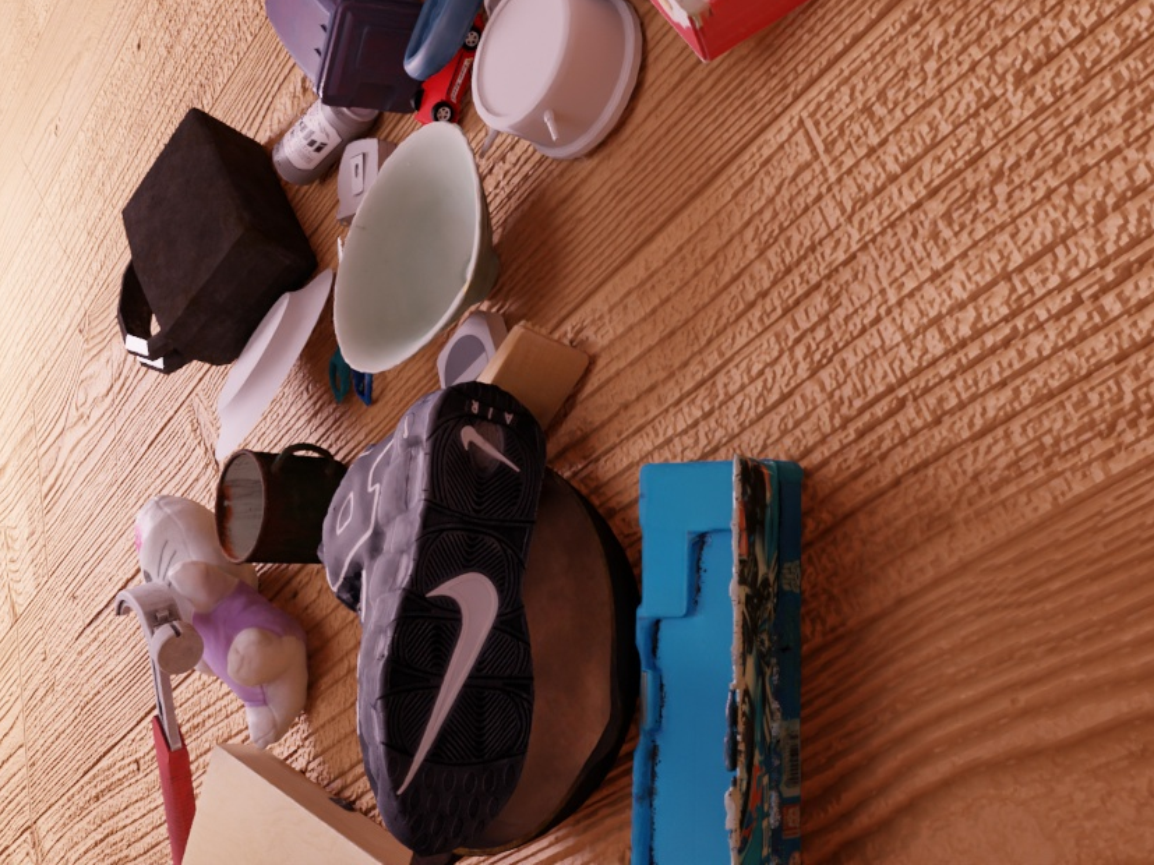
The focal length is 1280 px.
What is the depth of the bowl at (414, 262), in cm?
83.9
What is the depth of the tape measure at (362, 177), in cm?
98.4
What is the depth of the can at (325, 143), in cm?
102.1
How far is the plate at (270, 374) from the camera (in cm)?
100.3
